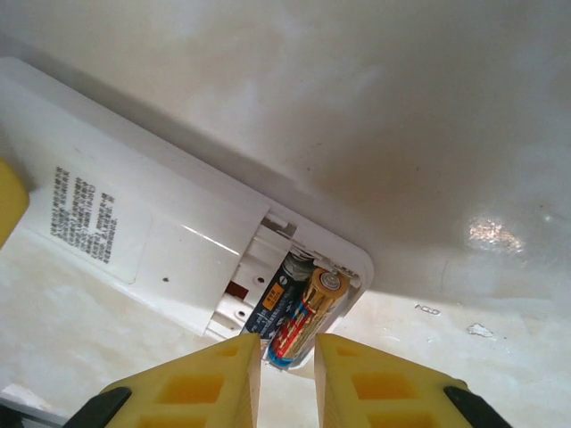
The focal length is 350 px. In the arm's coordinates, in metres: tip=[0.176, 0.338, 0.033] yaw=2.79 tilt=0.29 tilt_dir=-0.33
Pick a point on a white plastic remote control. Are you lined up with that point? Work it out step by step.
White plastic remote control: pixel (134, 214)
Where the gripper would land: (296, 328)
Gap right in the image ≈ -0.046 m
Gap up in the image ≈ 0.032 m
Image right, in the arm's axes = (cos(yaw), sin(yaw)) = (cos(2.79), sin(2.79)) = (-0.939, 0.344)
Image up, in the arm's axes = (-sin(yaw), cos(yaw)) = (-0.344, -0.939)
Move = gap right × image right + gap up × image up = -0.046 × (-0.939, 0.344) + 0.032 × (-0.344, -0.939) = (0.032, -0.046) m
New position = tip + move = (0.176, 0.338) + (0.032, -0.046) = (0.208, 0.292) m
Distance to move = √(0.032² + (-0.046)²) = 0.056 m
Lined up (within 0.02 m)? 0.056 ≥ 0.02, so no
